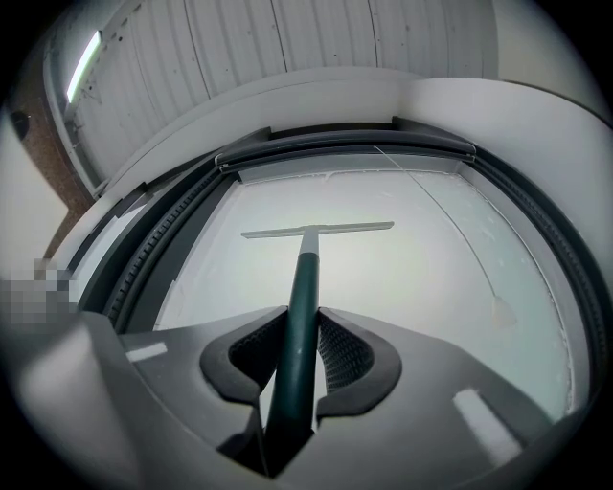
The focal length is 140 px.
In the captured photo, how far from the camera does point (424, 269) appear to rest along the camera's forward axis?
6.51 inches

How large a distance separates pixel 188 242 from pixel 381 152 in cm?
48.1

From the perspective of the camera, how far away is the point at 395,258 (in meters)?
0.185

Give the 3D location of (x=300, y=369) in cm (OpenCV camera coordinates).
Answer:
(-0.3, 7.5, 6.9)

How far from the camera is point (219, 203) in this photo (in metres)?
0.342

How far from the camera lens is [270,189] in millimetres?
372

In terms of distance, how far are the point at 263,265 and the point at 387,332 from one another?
0.184 metres

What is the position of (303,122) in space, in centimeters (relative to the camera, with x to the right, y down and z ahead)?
(-1.7, -81.8, 83.0)

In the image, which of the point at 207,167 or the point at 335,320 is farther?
the point at 207,167

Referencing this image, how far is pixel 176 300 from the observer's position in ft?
0.596

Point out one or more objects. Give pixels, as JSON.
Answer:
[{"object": "frosted window glass", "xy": [411, 286]}]

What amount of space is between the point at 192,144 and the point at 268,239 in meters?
1.391

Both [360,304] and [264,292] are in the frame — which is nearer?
[360,304]

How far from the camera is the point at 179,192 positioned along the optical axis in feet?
0.840

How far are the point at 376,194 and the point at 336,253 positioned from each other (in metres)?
0.183

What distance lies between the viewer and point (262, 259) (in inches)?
8.64

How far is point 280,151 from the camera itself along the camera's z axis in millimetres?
334

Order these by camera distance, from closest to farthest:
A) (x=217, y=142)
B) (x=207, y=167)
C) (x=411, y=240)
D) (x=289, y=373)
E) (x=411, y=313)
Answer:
(x=289, y=373), (x=411, y=313), (x=411, y=240), (x=207, y=167), (x=217, y=142)
